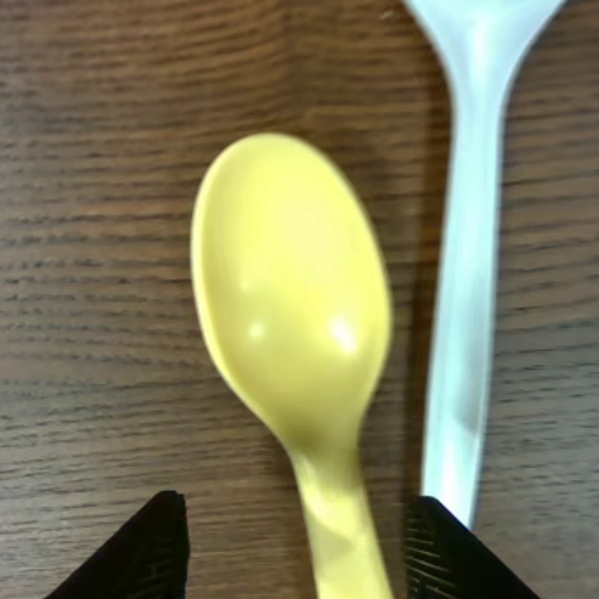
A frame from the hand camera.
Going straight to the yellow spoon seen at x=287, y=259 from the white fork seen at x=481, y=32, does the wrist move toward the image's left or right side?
left
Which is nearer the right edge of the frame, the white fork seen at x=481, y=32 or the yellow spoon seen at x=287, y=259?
the white fork
